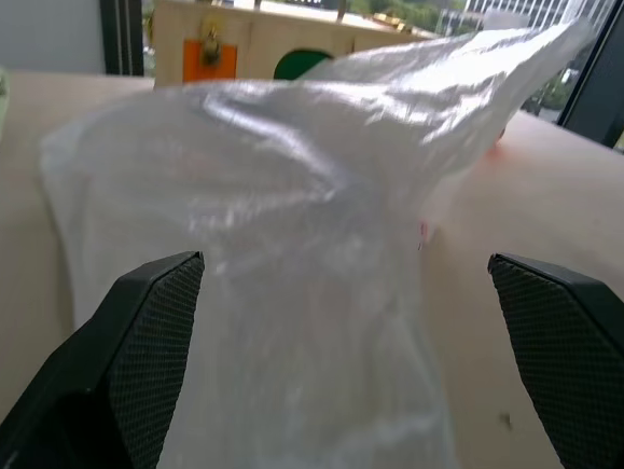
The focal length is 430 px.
**Please tell me the depth of point (x=363, y=441) as seen from the camera.**
Point (x=363, y=441) has a depth from the camera of 5.7 inches.

**what is distance of point (x=588, y=311) to the camera**
From where the picture was taken, point (x=588, y=311) is about 2.8 inches away.

**Out of point (x=107, y=39) and point (x=235, y=27), which is closer in?**
Checking point (x=107, y=39) against point (x=235, y=27), the one with less depth is point (x=235, y=27).

**quick q: point (x=106, y=298) under 1.5 inches from the cam?**
no

**Which one's further back, point (x=114, y=33) or point (x=576, y=334)?**
Seen from the camera, of point (x=114, y=33) and point (x=576, y=334) the further one is point (x=114, y=33).

